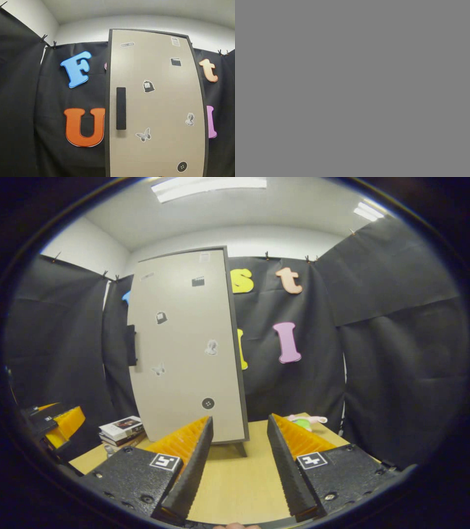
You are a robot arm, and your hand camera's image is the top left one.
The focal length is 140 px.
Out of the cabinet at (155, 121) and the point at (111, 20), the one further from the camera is the point at (111, 20).
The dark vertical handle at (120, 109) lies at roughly 0.45 m from the camera.
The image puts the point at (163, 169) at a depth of 0.38 m.
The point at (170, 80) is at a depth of 0.51 m.
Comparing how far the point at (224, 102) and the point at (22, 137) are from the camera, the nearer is the point at (22, 137).
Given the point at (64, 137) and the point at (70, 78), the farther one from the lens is the point at (70, 78).
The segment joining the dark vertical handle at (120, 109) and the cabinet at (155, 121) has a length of 0.13 m.
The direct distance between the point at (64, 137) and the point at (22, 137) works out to 0.32 m.
